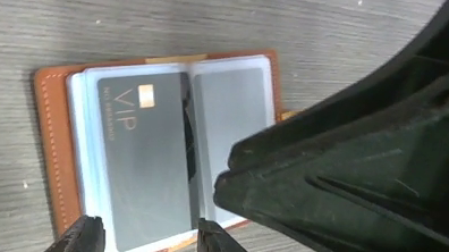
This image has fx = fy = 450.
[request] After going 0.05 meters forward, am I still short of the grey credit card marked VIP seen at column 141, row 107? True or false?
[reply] True
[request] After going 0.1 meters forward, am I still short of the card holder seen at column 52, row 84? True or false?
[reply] False
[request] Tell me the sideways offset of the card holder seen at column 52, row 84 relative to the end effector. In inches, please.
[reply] 1.7 inches left or so.
